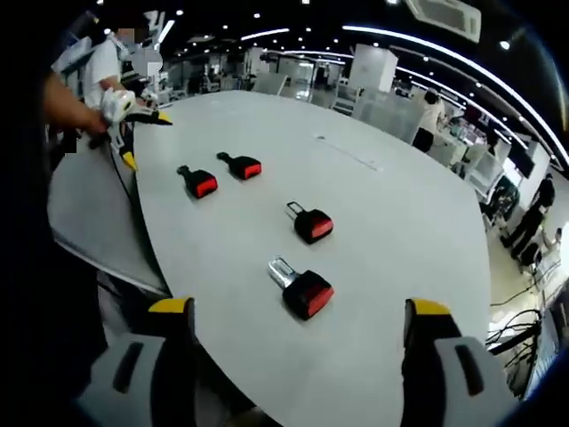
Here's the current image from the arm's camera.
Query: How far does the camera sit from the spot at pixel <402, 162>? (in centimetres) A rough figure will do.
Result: 62 centimetres
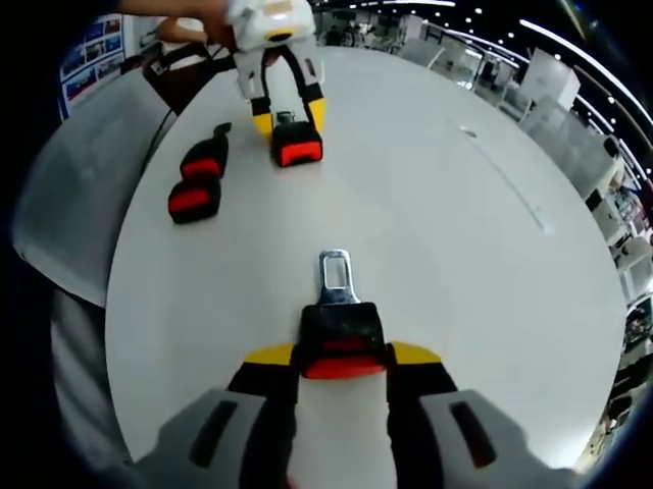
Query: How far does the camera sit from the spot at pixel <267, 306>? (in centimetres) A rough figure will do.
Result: 15 centimetres
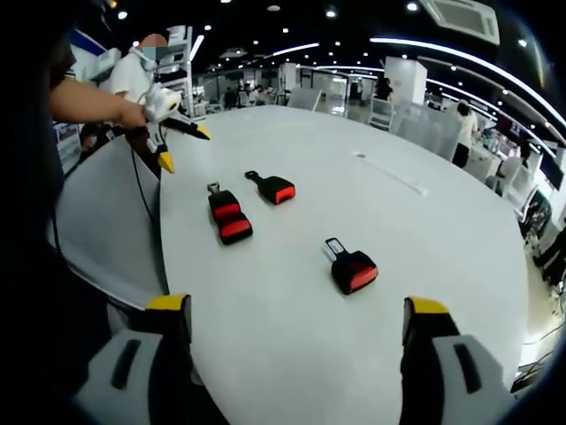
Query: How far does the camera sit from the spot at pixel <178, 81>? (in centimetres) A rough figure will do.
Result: 165 centimetres
